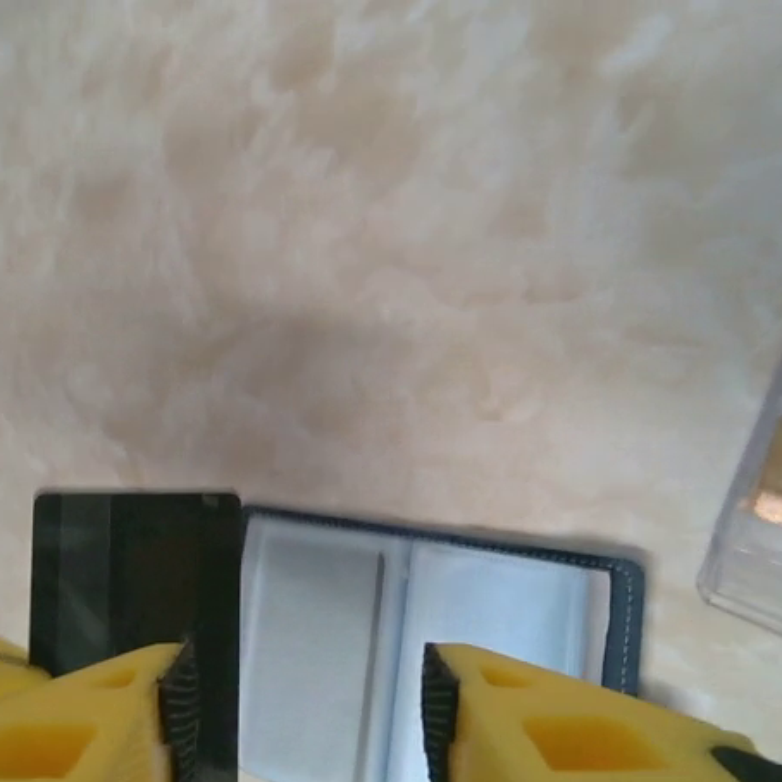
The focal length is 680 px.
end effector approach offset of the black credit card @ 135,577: 0.072 m
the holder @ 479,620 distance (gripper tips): 0.139 m
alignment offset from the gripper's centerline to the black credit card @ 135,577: Left 0.045 m / down 0.041 m
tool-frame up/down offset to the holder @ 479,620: Down 0.080 m
